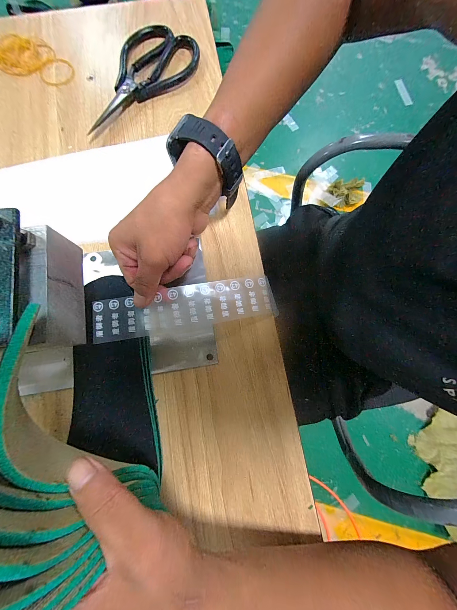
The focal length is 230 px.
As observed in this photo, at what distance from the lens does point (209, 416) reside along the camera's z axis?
230 millimetres

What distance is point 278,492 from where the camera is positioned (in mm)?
216

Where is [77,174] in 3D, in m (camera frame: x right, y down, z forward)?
(-0.184, -0.159, 0.276)

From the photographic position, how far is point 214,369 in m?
0.237

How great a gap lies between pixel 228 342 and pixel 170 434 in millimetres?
106

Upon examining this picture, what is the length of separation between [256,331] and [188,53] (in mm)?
381

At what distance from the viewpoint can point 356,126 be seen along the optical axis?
122.7cm

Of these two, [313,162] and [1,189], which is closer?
[1,189]

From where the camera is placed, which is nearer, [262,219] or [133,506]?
[133,506]

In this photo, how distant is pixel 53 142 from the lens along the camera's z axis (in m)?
0.285

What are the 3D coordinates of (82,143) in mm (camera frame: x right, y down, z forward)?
(-185, -204, 288)

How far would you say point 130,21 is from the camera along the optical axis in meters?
0.335

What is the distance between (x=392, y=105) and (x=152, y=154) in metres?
1.556

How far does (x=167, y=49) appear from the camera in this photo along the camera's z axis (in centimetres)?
30.7

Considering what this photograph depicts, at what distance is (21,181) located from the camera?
0.879 ft

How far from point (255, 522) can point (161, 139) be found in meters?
0.422

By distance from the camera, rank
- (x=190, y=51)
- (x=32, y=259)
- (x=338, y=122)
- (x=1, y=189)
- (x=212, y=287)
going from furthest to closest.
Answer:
(x=338, y=122) > (x=190, y=51) > (x=1, y=189) > (x=212, y=287) > (x=32, y=259)

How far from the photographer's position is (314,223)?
0.468m

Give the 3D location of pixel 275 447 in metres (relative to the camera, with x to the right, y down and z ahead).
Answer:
(0.046, 0.141, 0.225)

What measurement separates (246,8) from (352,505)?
9.457ft

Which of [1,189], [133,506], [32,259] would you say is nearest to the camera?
[133,506]

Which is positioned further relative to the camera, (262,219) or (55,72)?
(262,219)

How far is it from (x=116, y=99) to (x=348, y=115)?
4.493ft
